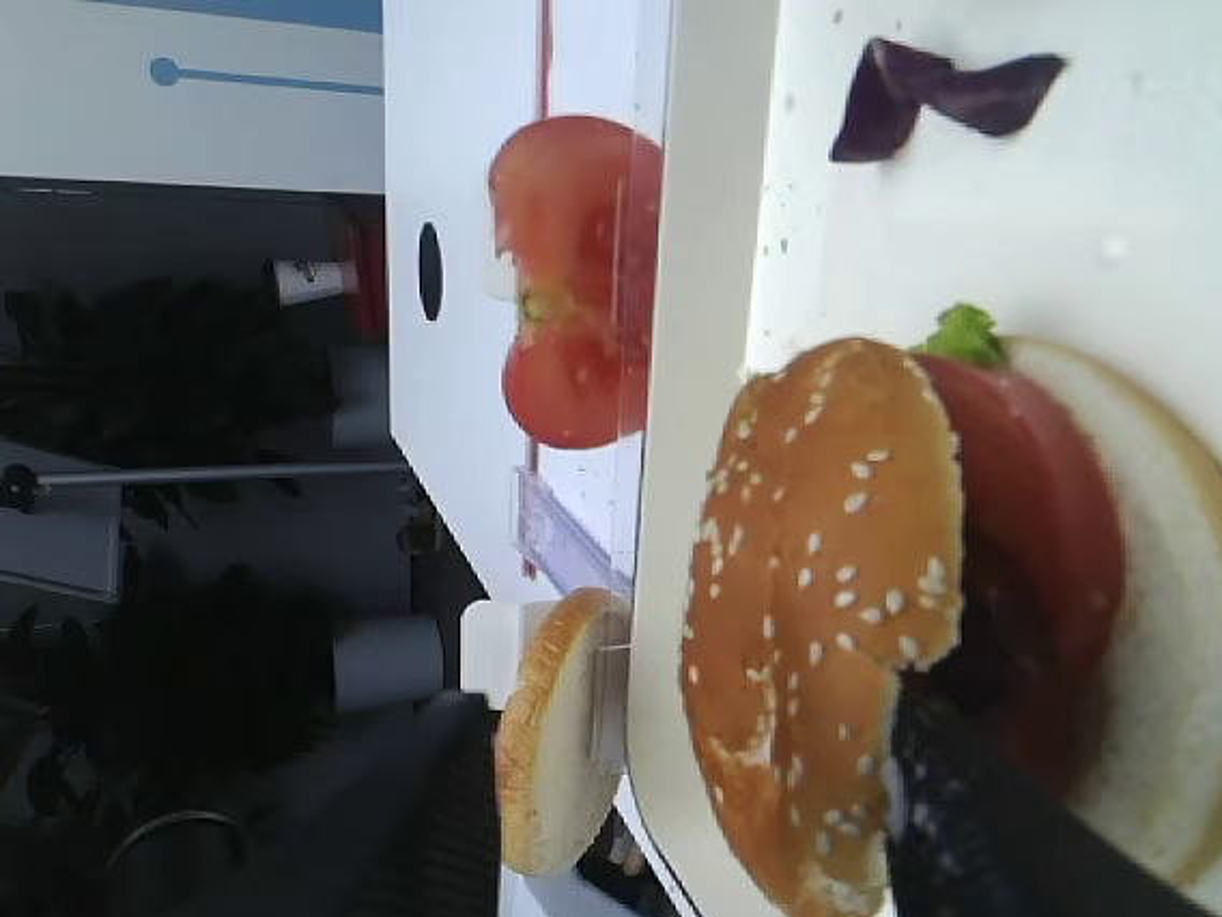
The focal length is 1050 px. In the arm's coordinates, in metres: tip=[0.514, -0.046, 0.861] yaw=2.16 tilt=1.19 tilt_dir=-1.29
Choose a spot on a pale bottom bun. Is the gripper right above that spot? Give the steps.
Pale bottom bun: pixel (1205, 646)
Spot straight below the gripper: (777, 762)
Gap right in the image ≈ 0.003 m
Gap up in the image ≈ 0.009 m
Image right, in the arm's axes = (cos(yaw), sin(yaw)) = (cos(2.16), sin(2.16)) = (-0.556, 0.831)
Image up, in the arm's axes = (-sin(yaw), cos(yaw)) = (-0.831, -0.556)
Move = gap right * image right + gap up * image up = 0.003 * (-0.556, 0.831) + 0.009 * (-0.831, -0.556) = (-0.009, -0.003) m
Goal = tip + move = (0.514, -0.046) + (-0.009, -0.003) = (0.505, -0.049) m
Distance to move = sqrt((-0.009)^2 + (-0.003)^2) = 0.009 m
Lined up (within 0.02 m)? 0.009 < 0.02, so yes
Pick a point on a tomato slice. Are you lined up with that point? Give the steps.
Tomato slice: pixel (1057, 539)
Spot straight below the gripper: (777, 762)
Gap right in the image ≈ -0.013 m (measured in the arm's xy plane; from this camera angle, the point appears right of the landing spot)
Gap up in the image ≈ 0.022 m
Image right, in the arm's axes = (cos(yaw), sin(yaw)) = (cos(2.16), sin(2.16)) = (-0.556, 0.831)
Image up, in the arm's axes = (-sin(yaw), cos(yaw)) = (-0.831, -0.556)
Move = gap right * image right + gap up * image up = -0.013 * (-0.556, 0.831) + 0.022 * (-0.831, -0.556) = (-0.011, -0.023) m
Goal = tip + move = (0.514, -0.046) + (-0.011, -0.023) = (0.503, -0.069) m
Distance to move = sqrt((-0.011)^2 + (-0.023)^2) = 0.025 m
Lined up (within 0.02 m)? 0.025 >= 0.02, so no
